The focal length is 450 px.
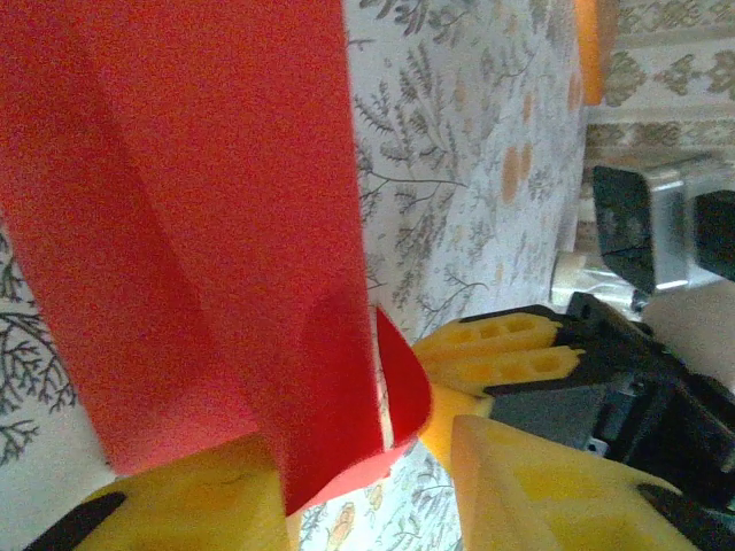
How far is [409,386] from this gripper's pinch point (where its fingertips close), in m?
0.059

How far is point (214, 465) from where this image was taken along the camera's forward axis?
72 millimetres

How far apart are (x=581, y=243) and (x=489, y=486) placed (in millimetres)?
705

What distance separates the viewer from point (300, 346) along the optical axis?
5.02 inches

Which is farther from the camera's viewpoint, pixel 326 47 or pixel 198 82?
pixel 326 47

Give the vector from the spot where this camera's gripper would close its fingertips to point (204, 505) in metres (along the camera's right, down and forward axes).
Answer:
(-0.025, -0.002, -0.031)

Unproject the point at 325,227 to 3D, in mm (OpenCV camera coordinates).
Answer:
(-14, -14, 133)

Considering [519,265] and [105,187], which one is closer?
[105,187]

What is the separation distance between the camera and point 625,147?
0.622m

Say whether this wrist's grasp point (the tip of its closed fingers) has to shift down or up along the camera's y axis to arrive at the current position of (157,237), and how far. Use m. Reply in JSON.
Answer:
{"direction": "up", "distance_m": 0.042}

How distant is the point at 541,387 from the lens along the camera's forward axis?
0.135 m

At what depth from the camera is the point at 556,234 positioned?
491 mm

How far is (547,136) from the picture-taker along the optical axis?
15.01 inches

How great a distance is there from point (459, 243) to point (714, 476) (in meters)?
0.144

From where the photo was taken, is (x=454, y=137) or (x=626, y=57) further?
(x=626, y=57)

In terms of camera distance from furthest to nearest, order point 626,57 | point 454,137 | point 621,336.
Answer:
point 626,57 → point 454,137 → point 621,336

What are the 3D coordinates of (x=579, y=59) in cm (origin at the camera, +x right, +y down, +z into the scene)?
(21.5, -22.5, 45.9)

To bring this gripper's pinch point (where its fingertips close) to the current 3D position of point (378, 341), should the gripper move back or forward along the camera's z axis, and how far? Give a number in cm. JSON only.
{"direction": "forward", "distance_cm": 7.5}

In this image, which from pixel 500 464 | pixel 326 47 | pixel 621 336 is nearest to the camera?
pixel 500 464

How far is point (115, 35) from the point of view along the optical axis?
77 millimetres

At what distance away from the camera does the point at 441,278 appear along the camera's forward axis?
0.739 feet

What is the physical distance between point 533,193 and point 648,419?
0.261m

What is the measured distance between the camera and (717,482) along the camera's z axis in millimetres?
126

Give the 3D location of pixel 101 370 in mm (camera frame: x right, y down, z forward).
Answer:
(-51, 18, 84)

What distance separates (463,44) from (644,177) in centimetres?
11.4

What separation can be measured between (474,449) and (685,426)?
0.332 ft
